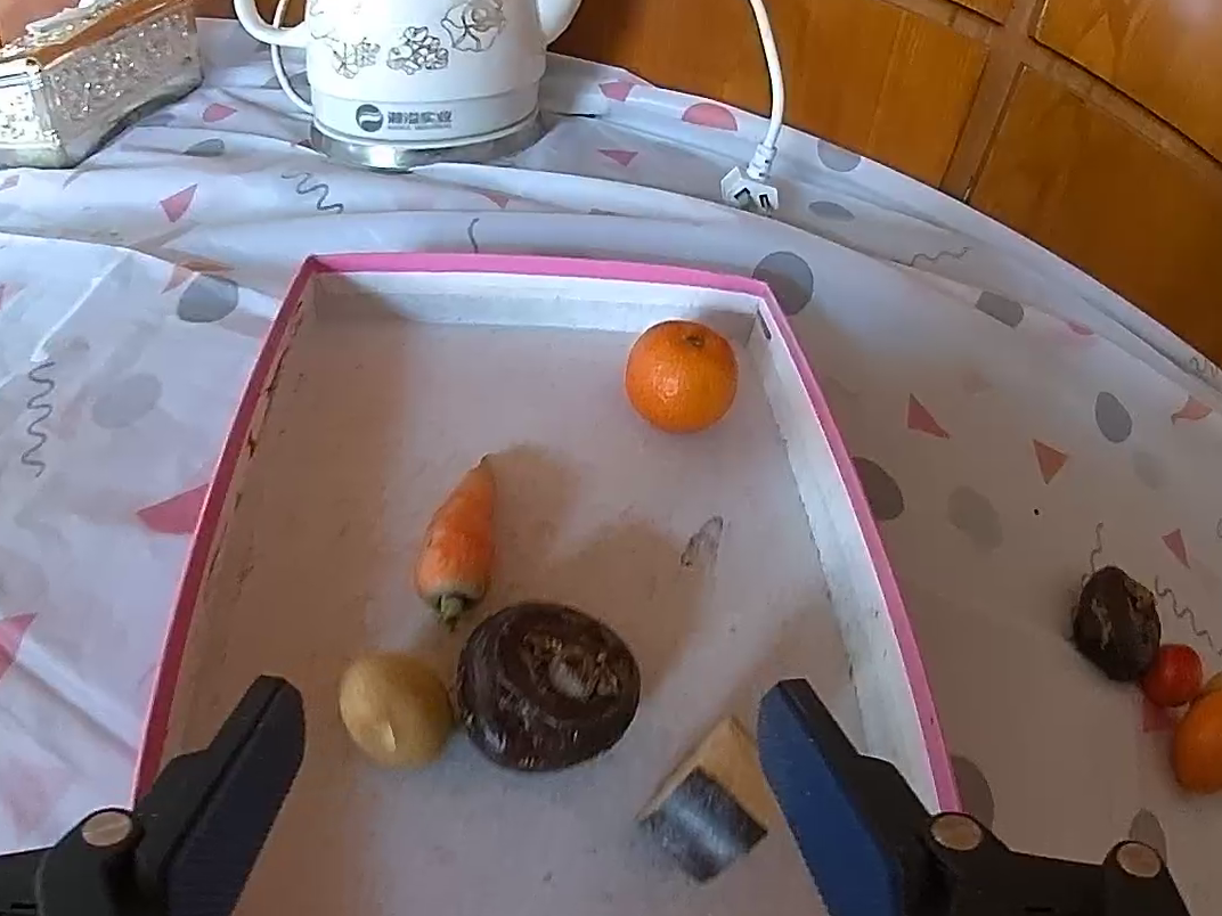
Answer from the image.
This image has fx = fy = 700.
(1) closest to cam between the tissue box and the carrot? Format: JSON
Solution: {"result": "carrot"}
(2) How far is the dark round fruit seen at 550,685 from where the picture was taken? Report lengths in mm. Roughly is fine. Format: JSON
Solution: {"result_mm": 160}
(3) For a 60 millimetres opening, is the dark round fruit seen at 550,685 narrow enough? Format: JSON
Solution: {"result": true}
(4) open gripper how much for the carrot? Report lengths in mm. Roughly is fine. Format: JSON
Solution: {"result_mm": 19}
